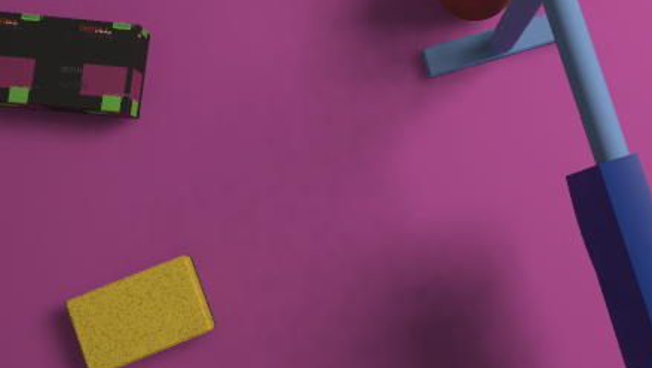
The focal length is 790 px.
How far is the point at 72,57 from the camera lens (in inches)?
30.08

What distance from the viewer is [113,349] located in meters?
0.753

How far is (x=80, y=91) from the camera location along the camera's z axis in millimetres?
761

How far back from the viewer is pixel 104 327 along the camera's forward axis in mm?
755

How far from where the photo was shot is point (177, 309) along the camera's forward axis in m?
0.752

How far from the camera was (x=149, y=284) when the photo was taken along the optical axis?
0.755m

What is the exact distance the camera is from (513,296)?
0.756 m

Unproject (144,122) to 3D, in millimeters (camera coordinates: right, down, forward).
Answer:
(-172, -60, 793)

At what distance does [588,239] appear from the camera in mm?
597

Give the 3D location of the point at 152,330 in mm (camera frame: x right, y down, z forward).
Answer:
(-153, 130, 752)

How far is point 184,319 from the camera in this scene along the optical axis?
0.750m

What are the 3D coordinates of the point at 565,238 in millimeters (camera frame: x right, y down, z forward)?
(233, 54, 757)
